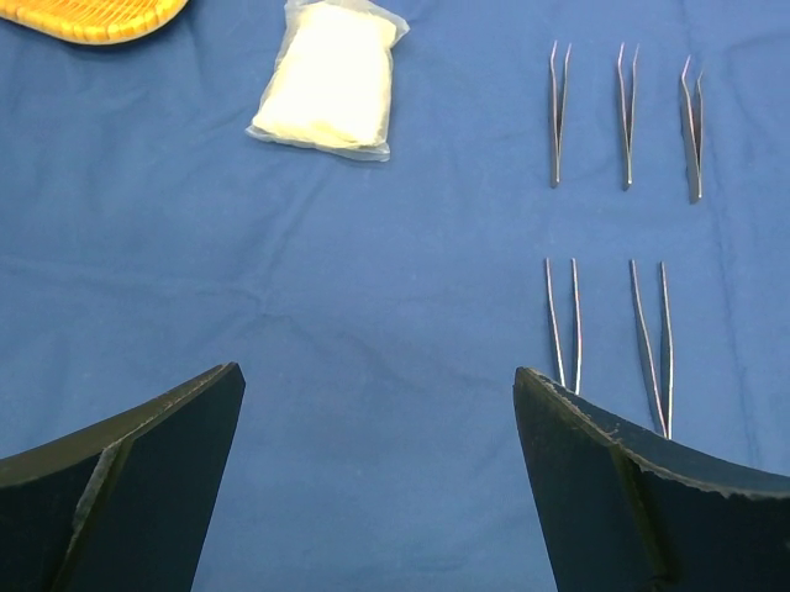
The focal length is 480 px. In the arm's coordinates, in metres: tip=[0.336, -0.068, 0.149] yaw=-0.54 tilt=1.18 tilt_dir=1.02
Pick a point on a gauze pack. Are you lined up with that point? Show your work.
Gauze pack: pixel (327, 95)
Spot straight below the gripper: (376, 420)
Gap right in the image ~ -0.034 m
Gap up in the image ~ 0.197 m
Image right, in the arm's axes = (cos(yaw), sin(yaw)) = (cos(-0.54), sin(-0.54)) = (0.858, -0.514)
Image up, in the arm's axes = (-sin(yaw), cos(yaw)) = (0.514, 0.858)
Move = gap right * image right + gap up * image up = -0.034 * (0.858, -0.514) + 0.197 * (0.514, 0.858) = (0.072, 0.187) m
Target = tip + move = (0.336, -0.068) + (0.072, 0.187) = (0.408, 0.119) m
Length of the move = sqrt(0.072**2 + 0.187**2) = 0.200 m
Lined up (within 0.02 m)? 0.200 >= 0.02, so no
